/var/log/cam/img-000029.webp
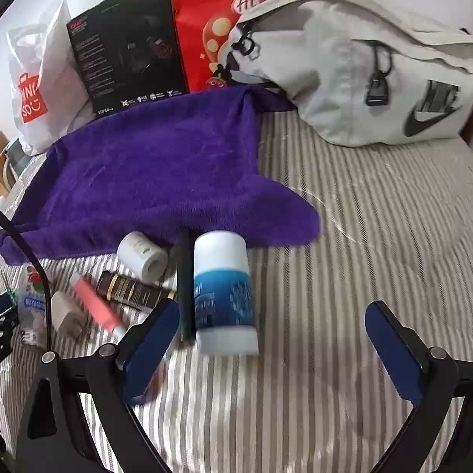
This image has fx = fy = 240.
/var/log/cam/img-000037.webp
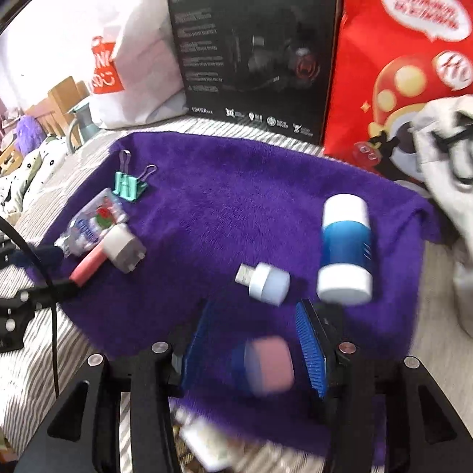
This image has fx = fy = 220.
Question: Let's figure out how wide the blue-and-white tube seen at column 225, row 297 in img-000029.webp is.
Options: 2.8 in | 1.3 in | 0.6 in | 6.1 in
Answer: 1.3 in

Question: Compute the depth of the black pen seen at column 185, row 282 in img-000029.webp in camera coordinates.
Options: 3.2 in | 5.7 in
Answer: 5.7 in

